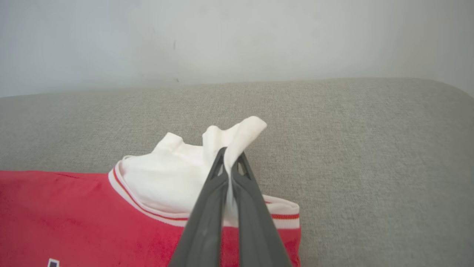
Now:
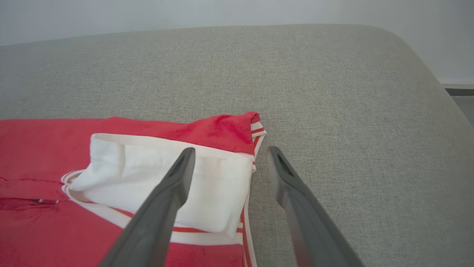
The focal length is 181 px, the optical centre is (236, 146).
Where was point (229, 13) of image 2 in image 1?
[250, 60]
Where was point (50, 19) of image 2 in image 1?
[62, 68]
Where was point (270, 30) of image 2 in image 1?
[308, 95]
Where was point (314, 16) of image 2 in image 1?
[352, 60]
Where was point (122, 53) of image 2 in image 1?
[123, 131]
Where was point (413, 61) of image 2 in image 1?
out of view
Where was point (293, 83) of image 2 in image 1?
[356, 201]
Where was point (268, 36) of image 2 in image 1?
[306, 106]
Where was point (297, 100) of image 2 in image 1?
[366, 236]
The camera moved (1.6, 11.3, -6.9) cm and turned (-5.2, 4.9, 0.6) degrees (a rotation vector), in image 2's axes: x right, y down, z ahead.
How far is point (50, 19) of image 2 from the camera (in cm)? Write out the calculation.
In image 1: (62, 68)
Lens distortion: too large to triangulate
Estimated depth ≈ 48.4 cm
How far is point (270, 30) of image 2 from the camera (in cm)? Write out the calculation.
In image 1: (308, 95)
Lens distortion: small
With the camera's turn undone = (308, 95) rotated by (5.2, -4.9, -0.6) degrees = (292, 78)
Shift in y = 78 - 30 = 48 px
Pixels from centre = 78 - 146 = -68 px
Depth = (focal length × move down - pixels from centre × move ahead) / shift = (181 × 11.3 - (-68) × (-6.9)) / 48 = (2045.3 - 469.2) / 48 = 1576.1 / 48 = 32.8 cm
